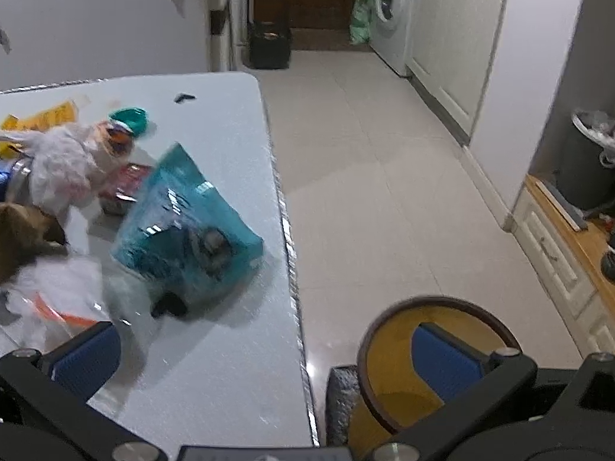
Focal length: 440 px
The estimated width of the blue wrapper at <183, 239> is 0.098 m.
